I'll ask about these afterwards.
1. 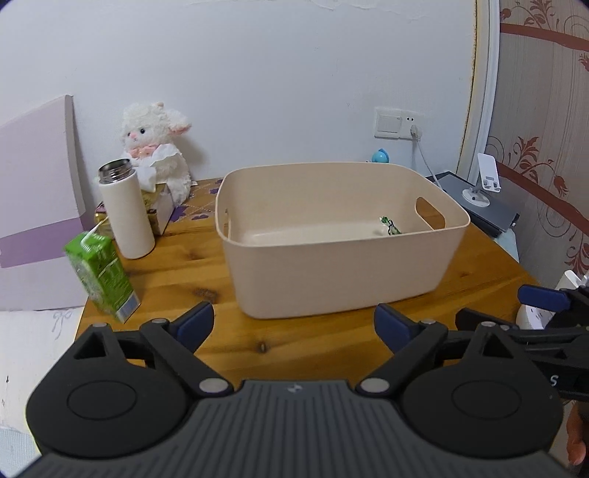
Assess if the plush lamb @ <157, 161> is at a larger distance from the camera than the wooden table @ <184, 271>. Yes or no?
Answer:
yes
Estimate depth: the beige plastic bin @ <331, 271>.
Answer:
approximately 10.5 in
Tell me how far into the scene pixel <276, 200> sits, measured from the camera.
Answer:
approximately 17.1 in
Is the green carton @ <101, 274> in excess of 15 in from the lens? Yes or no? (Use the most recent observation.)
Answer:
no
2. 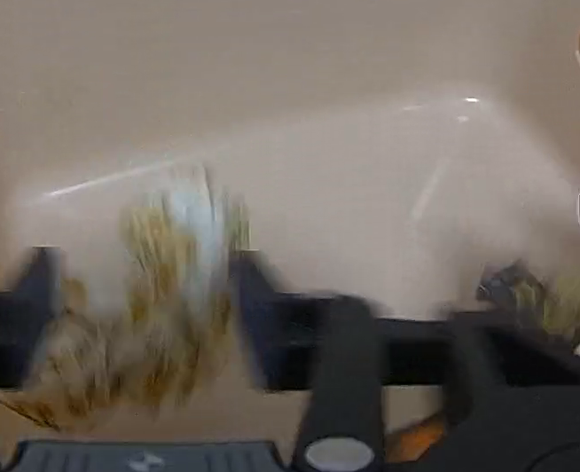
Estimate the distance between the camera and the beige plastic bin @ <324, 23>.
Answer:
approximately 11.9 in
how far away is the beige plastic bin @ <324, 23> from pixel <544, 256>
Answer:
approximately 6.1 in
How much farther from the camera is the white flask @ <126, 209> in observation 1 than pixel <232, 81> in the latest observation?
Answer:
2.0 in
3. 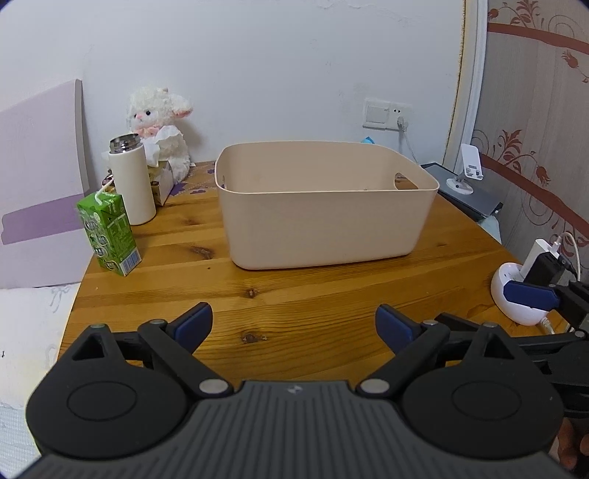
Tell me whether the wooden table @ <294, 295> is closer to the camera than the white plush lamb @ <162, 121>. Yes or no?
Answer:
yes
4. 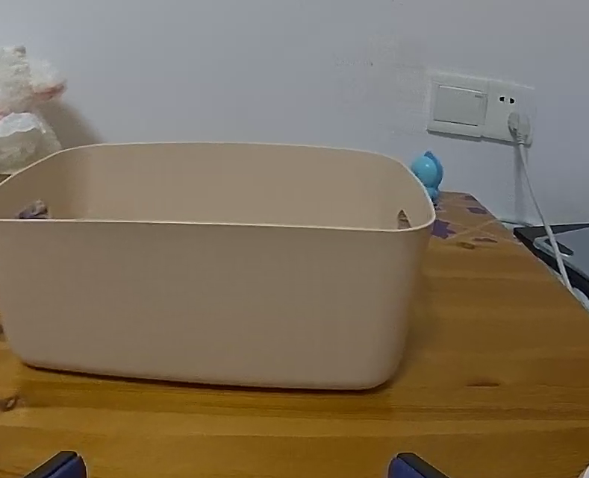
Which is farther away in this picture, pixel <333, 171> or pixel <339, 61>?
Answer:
pixel <339, 61>
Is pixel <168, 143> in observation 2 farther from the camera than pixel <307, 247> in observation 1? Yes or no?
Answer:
yes
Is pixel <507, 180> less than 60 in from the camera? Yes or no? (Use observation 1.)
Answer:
yes
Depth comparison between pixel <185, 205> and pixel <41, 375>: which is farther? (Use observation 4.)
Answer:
pixel <185, 205>
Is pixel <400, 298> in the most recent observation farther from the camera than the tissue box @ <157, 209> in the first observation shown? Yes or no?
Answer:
no
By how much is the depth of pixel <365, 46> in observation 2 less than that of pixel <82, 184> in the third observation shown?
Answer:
8.0 in
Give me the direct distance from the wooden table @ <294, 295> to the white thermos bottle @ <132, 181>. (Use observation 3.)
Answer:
approximately 12.7 in
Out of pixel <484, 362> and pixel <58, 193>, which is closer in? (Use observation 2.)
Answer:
pixel <484, 362>
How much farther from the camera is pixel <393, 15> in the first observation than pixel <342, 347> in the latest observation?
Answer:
7.6 in
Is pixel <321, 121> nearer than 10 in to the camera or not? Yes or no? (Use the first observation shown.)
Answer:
no
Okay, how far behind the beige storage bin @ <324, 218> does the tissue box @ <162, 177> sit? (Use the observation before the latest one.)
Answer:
approximately 7.1 in
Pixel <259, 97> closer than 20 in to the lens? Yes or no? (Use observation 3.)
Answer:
no
